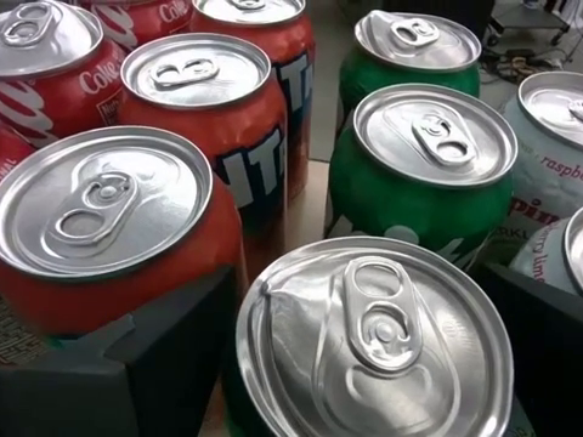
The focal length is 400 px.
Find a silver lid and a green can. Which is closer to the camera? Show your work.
Silver lid: pixel (374, 350), depth ≈ 6.6 cm
Green can: pixel (423, 158), depth ≈ 12.0 cm
Compare the depths: 6.6 < 12.0
Answer: silver lid
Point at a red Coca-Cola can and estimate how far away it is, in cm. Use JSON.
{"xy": [34, 60], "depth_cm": 14.0}
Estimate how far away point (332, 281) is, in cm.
7.6
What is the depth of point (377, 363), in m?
0.065
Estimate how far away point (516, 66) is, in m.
2.533
